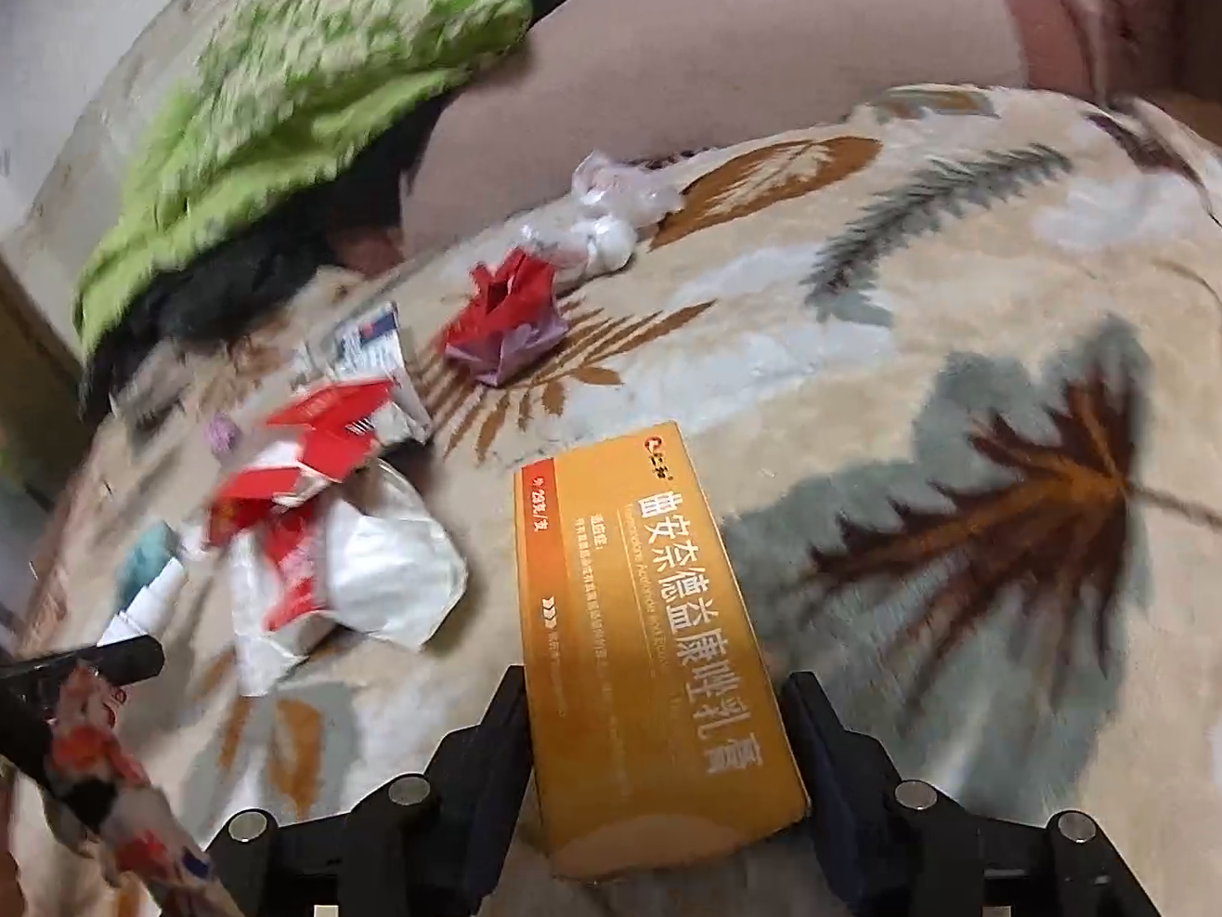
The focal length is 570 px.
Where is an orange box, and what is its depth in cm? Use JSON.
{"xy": [659, 737], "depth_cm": 9.6}
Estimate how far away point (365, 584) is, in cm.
14.4
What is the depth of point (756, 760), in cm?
9.1
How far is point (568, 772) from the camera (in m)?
0.095
